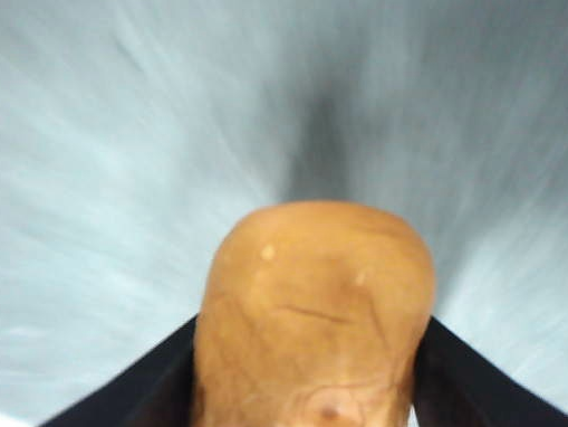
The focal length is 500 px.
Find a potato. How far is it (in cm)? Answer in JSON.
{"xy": [314, 316], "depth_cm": 8.6}
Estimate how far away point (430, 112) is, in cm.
13.9
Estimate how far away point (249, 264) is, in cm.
9.0
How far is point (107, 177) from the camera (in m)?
0.15
